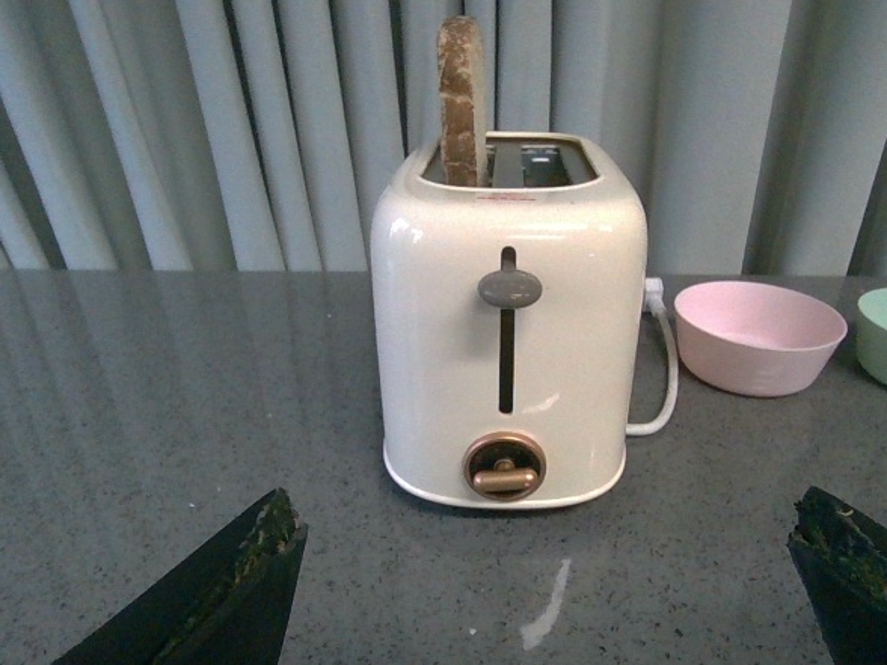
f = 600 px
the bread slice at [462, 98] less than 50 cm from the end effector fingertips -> yes
